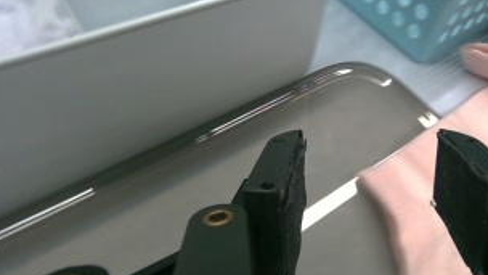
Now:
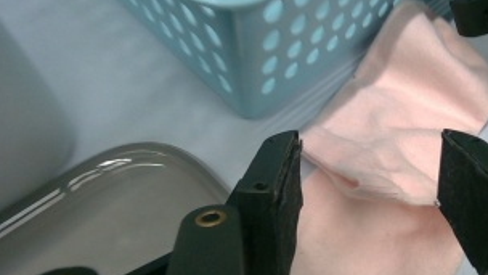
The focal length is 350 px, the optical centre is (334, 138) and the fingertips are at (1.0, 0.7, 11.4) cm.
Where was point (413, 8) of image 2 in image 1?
out of view
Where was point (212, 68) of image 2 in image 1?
[407, 19]
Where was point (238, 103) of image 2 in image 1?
[416, 48]
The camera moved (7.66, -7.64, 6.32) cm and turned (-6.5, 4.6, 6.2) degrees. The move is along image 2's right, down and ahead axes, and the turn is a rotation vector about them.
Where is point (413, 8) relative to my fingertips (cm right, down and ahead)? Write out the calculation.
Same point in image 1: out of view, so can't triangulate
Depth by eye ≈ 20.3 cm
Right of the camera = (x - centre x) · depth / focal length = (413 - 334) · 20.3 / 350 = 4.6 cm
Down from the camera = (y - centre y) · depth / focal length = (8 - 138) · 20.3 / 350 = -7.5 cm
From the fingertips = (right, down, depth) - fingertips = (4.6, -7.5, 20.3) - (1.0, 0.7, 11.4) = (3.6, -8.2, 8.9) cm
Between the fingers? no
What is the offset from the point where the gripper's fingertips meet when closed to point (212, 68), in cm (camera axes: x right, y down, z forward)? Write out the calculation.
Same point in image 1: (407, 19)
Lens distortion: small
Without the rotation = (407, 19) rotated by (6.5, -4.6, -6.2) degrees = (365, -31)
Disparity in x = 365 - 212 = 153 px
Pixels from centre = 365 - 334 = 31 px
Depth = (focal length · move right - pixels from centre · move ahead) / disparity = (350 · 7.66 - 31 · 6.32) / 153 = (2681 - 195.92) / 153 = 2485.08 / 153 = 16.2 cm
Right of the camera = (x - centre x) · depth / focal length = (212 - 334) · 16.2 / 350 = -5.6 cm
Down from the camera = (y - centre y) · depth / focal length = (68 - 138) · 16.2 / 350 = -3.2 cm
From the fingertips = (right, down, depth) - fingertips = (-5.6, -3.2, 16.2) - (1.0, 0.7, 11.4) = (-6.6, -3.9, 4.8) cm
Between the fingers? no
